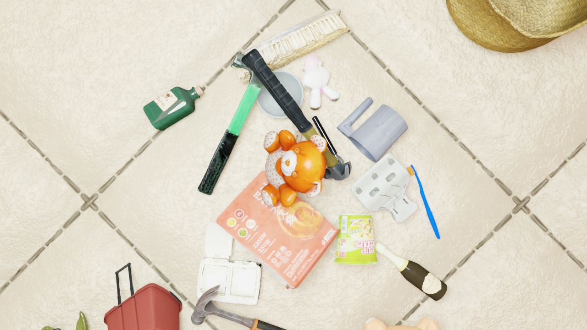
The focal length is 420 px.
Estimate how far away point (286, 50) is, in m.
0.90
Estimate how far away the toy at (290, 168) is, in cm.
85.9
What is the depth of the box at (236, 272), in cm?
95.4
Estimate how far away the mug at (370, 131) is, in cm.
93.9
